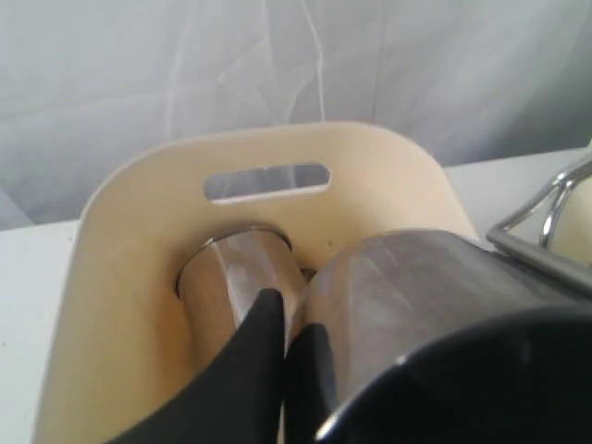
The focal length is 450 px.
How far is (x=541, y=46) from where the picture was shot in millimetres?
404

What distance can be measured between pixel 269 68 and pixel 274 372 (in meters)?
0.339

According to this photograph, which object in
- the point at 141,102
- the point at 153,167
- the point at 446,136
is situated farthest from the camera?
the point at 446,136

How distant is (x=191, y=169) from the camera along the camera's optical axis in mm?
260

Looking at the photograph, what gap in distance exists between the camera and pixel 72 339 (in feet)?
0.631

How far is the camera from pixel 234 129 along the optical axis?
43.6cm

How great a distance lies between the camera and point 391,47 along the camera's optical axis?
388 mm

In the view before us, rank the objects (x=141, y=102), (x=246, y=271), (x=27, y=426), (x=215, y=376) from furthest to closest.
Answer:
(x=141, y=102), (x=27, y=426), (x=246, y=271), (x=215, y=376)

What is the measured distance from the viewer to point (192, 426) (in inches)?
2.45

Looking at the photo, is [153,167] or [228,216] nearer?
[153,167]

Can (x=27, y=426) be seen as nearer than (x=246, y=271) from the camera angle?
No

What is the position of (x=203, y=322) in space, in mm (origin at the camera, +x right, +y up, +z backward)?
(-54, -73, -275)

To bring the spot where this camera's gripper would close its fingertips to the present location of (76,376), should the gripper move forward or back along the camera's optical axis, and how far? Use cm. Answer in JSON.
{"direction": "forward", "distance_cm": 6.9}

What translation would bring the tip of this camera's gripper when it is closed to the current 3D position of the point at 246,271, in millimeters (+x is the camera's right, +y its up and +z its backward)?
(-31, -12, -162)

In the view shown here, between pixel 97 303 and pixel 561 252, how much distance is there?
26.7 centimetres

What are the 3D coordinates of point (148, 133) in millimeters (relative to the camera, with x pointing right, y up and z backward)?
(-135, 63, -424)

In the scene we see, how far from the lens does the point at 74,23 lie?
333 mm

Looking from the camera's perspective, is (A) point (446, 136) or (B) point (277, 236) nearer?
(B) point (277, 236)

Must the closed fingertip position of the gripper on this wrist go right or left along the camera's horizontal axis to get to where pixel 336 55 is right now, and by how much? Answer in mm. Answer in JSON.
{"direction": "right", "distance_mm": 34}

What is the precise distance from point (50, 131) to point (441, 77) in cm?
35.4

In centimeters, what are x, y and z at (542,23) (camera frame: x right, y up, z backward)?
(20.8, 14.9, -38.5)

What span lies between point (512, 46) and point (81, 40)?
354mm

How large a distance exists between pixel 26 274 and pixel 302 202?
0.804 ft

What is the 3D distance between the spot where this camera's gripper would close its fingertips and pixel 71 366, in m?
0.120

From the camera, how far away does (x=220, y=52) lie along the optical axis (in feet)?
1.208

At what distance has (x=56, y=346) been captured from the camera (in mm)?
183

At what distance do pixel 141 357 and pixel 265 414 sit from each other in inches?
7.58
